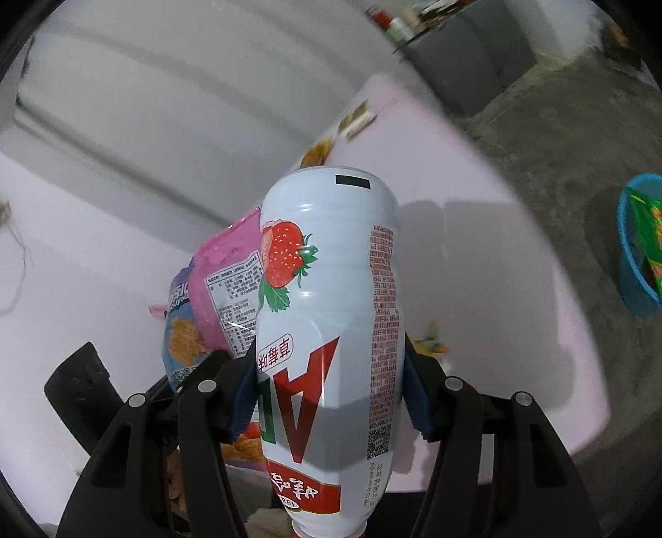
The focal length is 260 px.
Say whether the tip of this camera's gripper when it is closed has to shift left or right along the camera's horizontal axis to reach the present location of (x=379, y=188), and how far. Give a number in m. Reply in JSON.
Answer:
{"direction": "right", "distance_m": 0.021}

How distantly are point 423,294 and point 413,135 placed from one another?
22.5 cm

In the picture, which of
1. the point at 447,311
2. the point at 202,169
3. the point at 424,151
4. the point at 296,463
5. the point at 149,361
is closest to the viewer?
the point at 296,463

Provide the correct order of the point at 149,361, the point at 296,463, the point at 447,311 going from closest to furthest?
the point at 296,463 → the point at 447,311 → the point at 149,361

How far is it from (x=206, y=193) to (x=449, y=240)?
50.09 inches

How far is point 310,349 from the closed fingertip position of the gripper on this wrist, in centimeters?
4.6

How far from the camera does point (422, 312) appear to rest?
0.194 m

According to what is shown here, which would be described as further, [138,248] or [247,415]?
[138,248]

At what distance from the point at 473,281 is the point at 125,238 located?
149.5 cm

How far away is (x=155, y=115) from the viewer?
79.2 cm

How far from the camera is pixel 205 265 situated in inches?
8.10

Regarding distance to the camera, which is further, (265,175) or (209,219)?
(209,219)

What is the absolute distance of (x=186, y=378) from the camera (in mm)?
163

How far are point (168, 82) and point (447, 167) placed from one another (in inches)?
45.71

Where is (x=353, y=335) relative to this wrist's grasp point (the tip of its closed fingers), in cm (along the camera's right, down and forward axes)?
(0.8, -1.5, -4.3)

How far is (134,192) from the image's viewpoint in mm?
1047

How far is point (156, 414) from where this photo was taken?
65 millimetres

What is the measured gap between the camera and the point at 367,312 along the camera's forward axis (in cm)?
8.9

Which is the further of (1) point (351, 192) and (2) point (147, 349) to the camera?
(2) point (147, 349)

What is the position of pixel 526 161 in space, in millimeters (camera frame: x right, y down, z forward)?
(635, -359, 568)

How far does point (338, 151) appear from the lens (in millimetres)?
450

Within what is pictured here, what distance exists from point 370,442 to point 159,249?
1424mm

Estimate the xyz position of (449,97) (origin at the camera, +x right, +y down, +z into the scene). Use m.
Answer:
(0.492, -0.709, 0.759)

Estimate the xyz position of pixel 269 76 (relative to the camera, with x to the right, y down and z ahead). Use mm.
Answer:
(-231, -777, 764)

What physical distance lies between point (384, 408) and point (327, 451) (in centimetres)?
2.6

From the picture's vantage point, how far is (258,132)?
950mm

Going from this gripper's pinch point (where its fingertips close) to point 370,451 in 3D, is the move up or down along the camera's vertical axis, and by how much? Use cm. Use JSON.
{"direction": "down", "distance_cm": 3.2}
